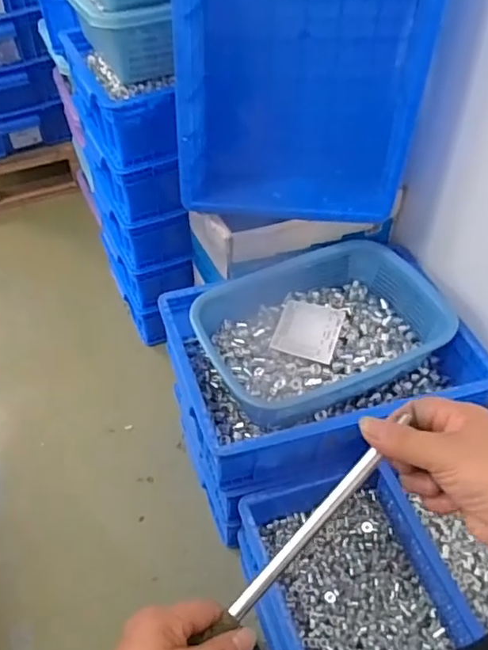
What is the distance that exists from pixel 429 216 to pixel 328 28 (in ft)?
0.976

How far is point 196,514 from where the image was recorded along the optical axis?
954mm

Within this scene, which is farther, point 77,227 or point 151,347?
point 77,227

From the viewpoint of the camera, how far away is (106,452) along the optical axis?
1021 millimetres

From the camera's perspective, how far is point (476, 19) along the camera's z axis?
75.9 cm

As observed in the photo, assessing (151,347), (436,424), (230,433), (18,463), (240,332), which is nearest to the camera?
(436,424)

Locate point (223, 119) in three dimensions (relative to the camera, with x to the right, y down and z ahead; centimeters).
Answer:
(-3.8, -30.8, 91.2)

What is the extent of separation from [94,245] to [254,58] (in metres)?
0.764

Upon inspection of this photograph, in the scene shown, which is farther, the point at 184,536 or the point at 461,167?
the point at 184,536

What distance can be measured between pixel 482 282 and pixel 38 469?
806mm

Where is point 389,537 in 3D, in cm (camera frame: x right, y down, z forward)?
(20.6, 30.8, 78.1)

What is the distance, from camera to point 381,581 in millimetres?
749

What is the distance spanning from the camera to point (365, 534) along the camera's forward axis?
791 mm

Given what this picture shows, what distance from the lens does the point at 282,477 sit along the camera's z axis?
761mm

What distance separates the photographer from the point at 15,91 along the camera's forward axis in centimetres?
144.6

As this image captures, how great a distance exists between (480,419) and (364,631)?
1.522 ft

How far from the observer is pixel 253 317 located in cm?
89.6

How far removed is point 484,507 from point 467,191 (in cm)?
58.0

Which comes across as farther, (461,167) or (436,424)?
(461,167)

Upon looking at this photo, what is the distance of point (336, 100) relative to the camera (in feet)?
2.897

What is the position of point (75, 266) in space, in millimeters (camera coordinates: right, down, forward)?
(-444, -146, 1432)

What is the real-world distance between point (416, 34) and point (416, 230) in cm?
26.1

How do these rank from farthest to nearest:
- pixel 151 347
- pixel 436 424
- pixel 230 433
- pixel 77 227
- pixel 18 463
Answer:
pixel 77 227, pixel 151 347, pixel 18 463, pixel 230 433, pixel 436 424
